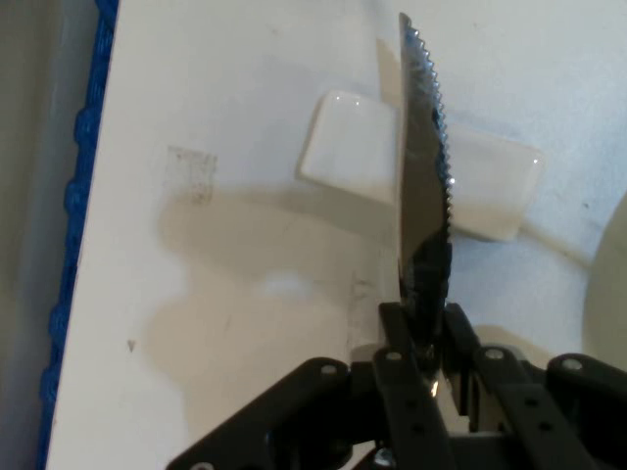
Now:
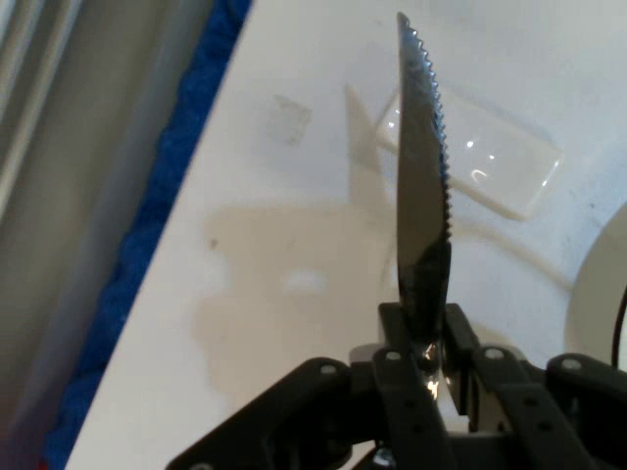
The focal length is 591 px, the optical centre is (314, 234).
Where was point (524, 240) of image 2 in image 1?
[513, 262]
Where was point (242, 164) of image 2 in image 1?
[147, 241]
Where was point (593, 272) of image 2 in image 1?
[605, 285]
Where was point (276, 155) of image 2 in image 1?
[186, 220]
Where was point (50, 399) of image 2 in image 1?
out of view
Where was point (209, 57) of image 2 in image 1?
[100, 89]
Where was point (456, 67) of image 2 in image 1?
[382, 66]
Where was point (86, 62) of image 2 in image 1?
out of view
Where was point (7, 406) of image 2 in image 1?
out of view
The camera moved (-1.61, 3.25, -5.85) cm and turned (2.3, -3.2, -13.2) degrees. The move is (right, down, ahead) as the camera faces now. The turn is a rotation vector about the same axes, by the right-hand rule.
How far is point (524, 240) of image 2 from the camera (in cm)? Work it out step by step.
Match in image 1: (513, 262)
Lens distortion: small
Without the rotation = (513, 262) rotated by (-2.3, 3.2, 13.2) degrees = (536, 336)
Parallax in y = 336 - 240 = 96 px
Pixels from centre = 336 - 234 = 102 px
Depth = (focal length * move down - pixels from centre * move ahead) / parallax = (591 * 3.25 - 102 * (-5.85)) / 96 = (1920.75 - (-596.7)) / 96 = 2517.45 / 96 = 26.2 cm
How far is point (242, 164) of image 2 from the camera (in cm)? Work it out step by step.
Match in image 1: (147, 241)
Lens distortion: small
Without the rotation = (147, 241) rotated by (-2.3, 3.2, 13.2) degrees = (182, 230)
Parallax in y = 230 - 164 = 66 px
Pixels from centre = 230 - 234 = -4 px
Depth = (focal length * move down - pixels from centre * move ahead) / parallax = (591 * 3.25 - (-4) * (-5.85)) / 66 = (1920.75 - 23.4) / 66 = 1897.35 / 66 = 28.7 cm
